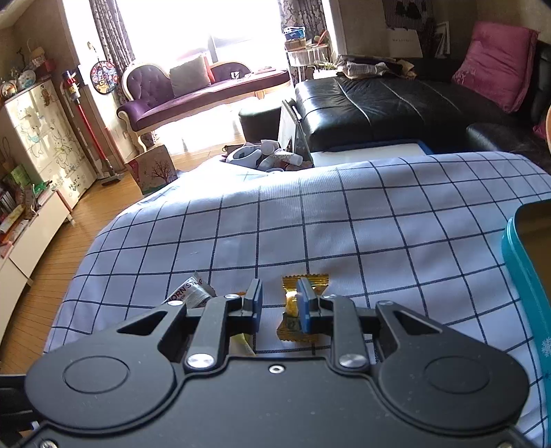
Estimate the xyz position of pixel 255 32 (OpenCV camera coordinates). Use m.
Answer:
(-0.210, -1.916, 2.064)

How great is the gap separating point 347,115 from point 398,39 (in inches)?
46.20

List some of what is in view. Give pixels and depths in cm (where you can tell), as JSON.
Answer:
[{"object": "gold candy", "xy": [293, 304]}, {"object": "teal tin", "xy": [528, 276]}, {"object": "white packet", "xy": [191, 293], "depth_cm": 18.9}, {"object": "black sofa", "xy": [379, 107], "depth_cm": 100.1}]

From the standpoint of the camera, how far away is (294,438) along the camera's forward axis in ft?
0.111

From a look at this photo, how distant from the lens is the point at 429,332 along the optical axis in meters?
0.064

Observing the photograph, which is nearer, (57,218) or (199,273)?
(199,273)

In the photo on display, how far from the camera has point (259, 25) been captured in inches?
78.91

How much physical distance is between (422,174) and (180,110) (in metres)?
2.256

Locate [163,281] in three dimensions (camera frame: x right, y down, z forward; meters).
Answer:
(-0.104, 0.053, 0.219)

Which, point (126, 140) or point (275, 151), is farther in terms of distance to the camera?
point (126, 140)

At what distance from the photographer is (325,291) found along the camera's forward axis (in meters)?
0.181

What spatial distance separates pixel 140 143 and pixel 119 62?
3.131 ft

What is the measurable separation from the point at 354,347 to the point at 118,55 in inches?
116.88

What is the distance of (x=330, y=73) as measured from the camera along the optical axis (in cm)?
166.8

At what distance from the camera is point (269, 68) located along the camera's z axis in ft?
7.068

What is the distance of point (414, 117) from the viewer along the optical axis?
2.921 feet

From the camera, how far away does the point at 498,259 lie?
0.156m

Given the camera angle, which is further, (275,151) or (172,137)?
(172,137)
